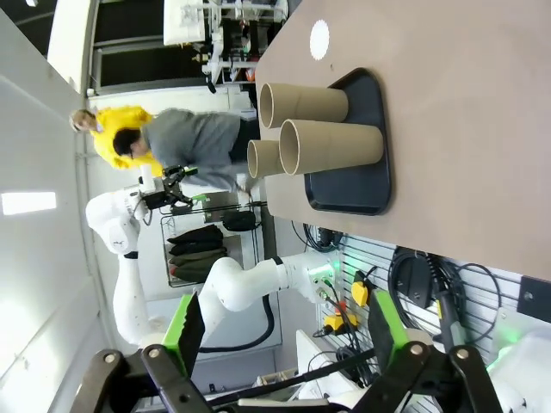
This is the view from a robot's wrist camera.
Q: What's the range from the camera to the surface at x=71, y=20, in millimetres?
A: 3118 mm
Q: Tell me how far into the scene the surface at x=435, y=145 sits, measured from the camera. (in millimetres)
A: 381 mm
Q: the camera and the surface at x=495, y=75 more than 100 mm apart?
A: yes
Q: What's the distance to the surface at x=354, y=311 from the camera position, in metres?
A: 0.920 m
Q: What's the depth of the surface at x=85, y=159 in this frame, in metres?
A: 3.595 m
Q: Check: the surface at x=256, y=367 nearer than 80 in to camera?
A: no
